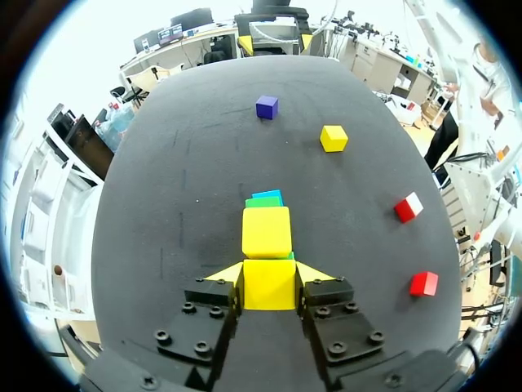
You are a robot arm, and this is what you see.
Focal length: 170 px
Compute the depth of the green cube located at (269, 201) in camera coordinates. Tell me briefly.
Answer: The green cube located at (269, 201) sits about 15 centimeters away.
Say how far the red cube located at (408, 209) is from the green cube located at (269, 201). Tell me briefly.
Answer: About 20 centimeters.
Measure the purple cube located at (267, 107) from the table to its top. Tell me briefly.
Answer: I'd say 3 centimeters.
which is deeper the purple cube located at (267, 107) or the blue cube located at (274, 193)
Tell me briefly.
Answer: That would be the purple cube.
